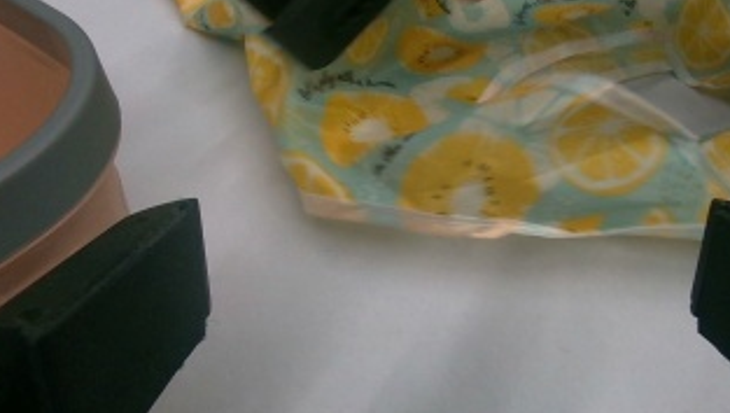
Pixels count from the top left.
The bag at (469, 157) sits 213 mm from the camera.
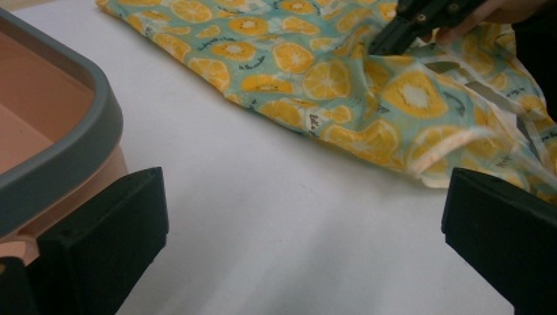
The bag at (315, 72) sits 262 mm from the camera.
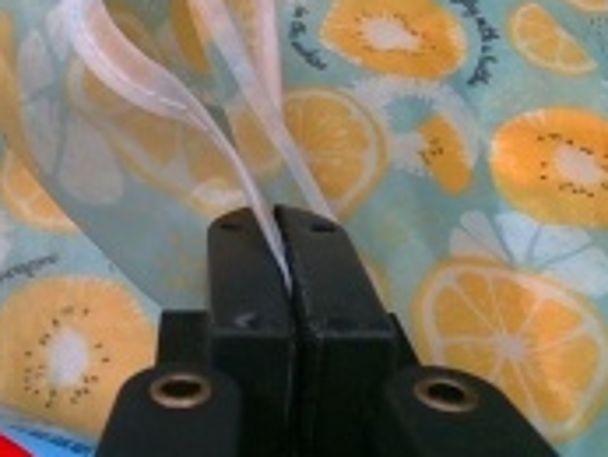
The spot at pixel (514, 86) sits 245 mm from the camera.
